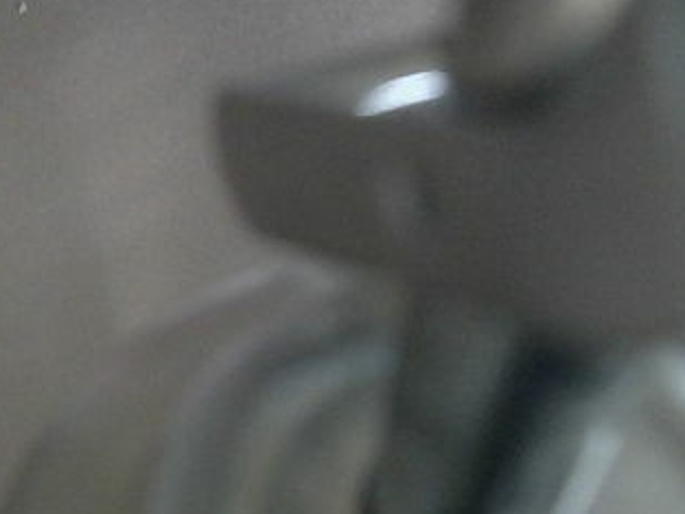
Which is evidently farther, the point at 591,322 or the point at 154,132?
the point at 154,132

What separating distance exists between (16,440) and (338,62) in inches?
5.48

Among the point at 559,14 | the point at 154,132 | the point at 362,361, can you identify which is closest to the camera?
the point at 559,14

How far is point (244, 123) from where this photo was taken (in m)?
0.266

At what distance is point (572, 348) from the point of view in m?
0.154

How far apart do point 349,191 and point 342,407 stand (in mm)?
44

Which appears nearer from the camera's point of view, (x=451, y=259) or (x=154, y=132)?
(x=451, y=259)

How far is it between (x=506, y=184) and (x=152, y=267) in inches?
6.42

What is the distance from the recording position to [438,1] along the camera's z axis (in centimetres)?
30.2

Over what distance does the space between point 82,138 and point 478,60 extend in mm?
149

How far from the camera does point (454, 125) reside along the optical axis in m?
0.137

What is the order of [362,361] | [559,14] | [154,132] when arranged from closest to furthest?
[559,14] → [362,361] → [154,132]

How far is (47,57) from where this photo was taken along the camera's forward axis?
24.4cm

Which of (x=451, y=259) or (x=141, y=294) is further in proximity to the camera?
(x=141, y=294)

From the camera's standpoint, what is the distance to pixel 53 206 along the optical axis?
10.13 inches

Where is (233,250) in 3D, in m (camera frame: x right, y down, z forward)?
(-0.032, -0.002, 0.292)

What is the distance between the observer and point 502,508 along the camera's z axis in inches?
6.87

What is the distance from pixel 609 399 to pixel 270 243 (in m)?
0.108

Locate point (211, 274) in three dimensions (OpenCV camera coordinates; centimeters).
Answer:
(-3.8, 0.5, 29.1)

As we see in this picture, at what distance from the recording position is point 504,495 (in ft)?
0.567

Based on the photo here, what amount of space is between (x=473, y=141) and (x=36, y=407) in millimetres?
182

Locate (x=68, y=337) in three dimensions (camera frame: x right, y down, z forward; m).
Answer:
(-0.075, 0.022, 0.273)

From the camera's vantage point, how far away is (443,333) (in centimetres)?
15.7
